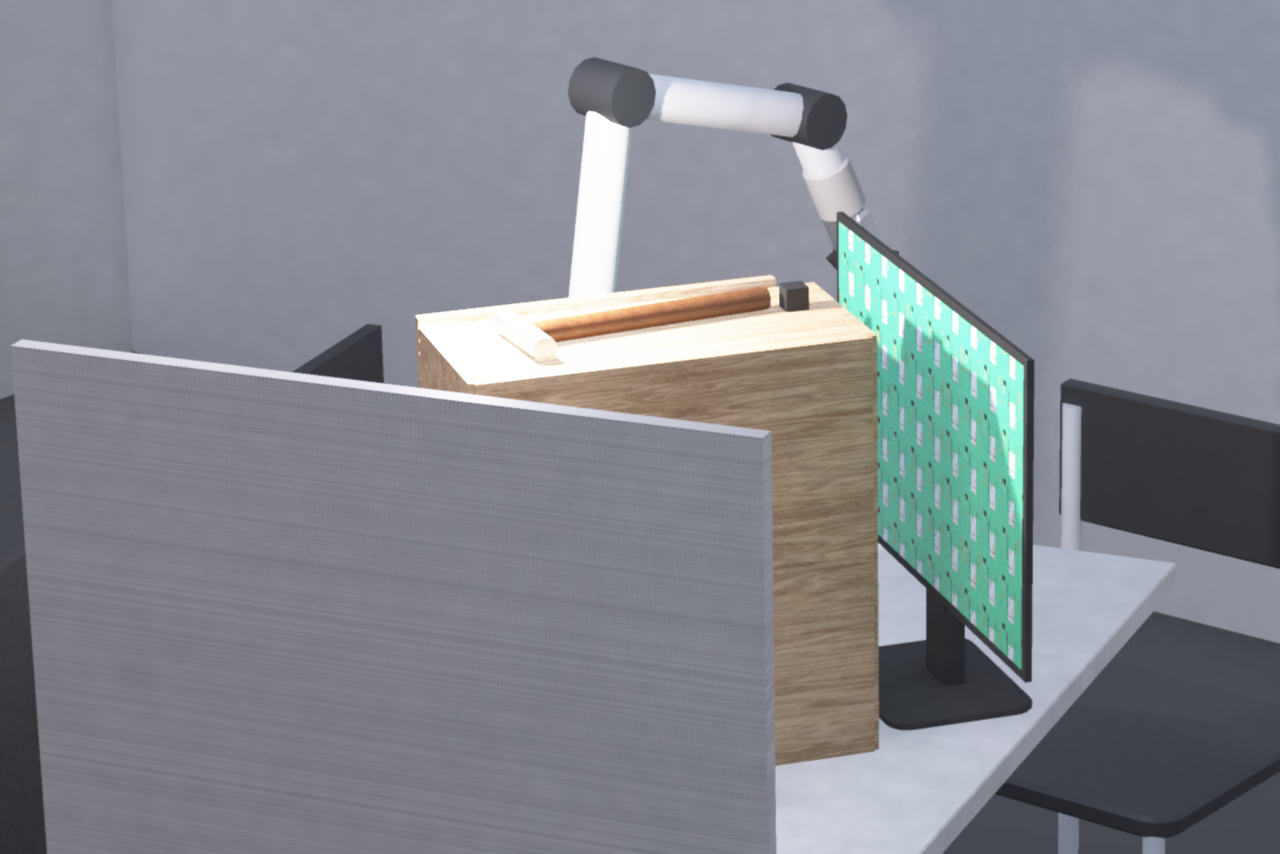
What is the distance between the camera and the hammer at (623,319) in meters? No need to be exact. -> 4.6 m.
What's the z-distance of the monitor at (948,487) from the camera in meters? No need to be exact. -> 4.8 m.
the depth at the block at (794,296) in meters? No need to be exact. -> 4.7 m.
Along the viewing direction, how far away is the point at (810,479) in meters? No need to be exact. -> 4.6 m.
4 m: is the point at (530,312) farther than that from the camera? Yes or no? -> Yes.
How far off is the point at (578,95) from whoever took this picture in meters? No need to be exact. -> 5.1 m.
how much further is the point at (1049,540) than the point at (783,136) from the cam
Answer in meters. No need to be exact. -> 2.3 m.
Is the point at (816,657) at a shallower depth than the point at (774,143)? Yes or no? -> Yes.
